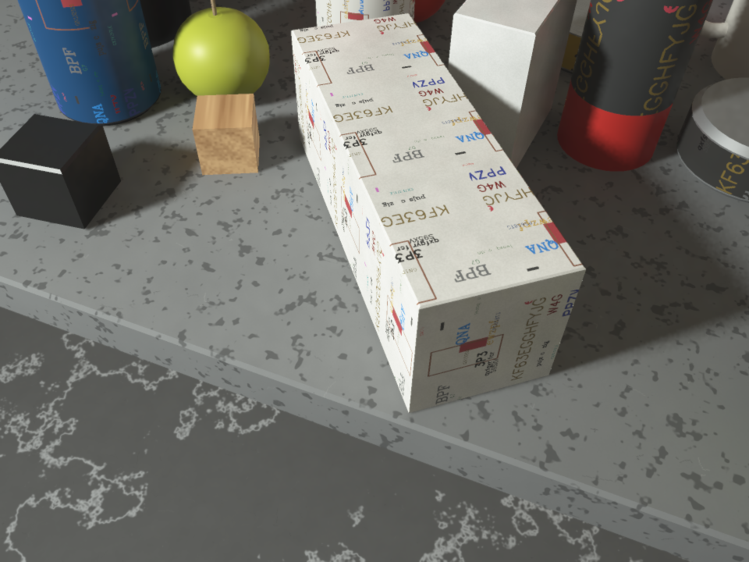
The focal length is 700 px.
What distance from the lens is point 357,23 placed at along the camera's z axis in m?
0.390

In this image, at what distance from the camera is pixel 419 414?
0.311 meters

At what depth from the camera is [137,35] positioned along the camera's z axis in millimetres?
421

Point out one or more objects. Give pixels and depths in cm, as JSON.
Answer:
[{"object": "box", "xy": [510, 63], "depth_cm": 35.5}, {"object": "block", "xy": [226, 133], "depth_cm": 39.6}]

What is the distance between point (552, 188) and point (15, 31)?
16.07 inches

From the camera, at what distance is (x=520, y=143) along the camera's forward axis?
0.404 m

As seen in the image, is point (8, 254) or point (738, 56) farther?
point (738, 56)

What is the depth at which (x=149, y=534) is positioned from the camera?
1.194 m

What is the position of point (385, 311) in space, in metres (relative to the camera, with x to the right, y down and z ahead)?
(0.005, 0.014, 0.312)

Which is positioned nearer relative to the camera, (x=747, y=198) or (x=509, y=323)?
(x=509, y=323)

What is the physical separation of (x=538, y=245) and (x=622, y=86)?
6.13 inches

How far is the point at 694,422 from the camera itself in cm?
31.0

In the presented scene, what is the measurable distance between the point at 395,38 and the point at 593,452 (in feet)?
0.768

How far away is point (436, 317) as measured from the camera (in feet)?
0.863

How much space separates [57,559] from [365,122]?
3.676ft

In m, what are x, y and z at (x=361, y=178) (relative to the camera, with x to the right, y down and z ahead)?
(-0.006, -0.044, 0.303)

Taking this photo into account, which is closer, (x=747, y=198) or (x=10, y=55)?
(x=747, y=198)

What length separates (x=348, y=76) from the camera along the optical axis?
355mm
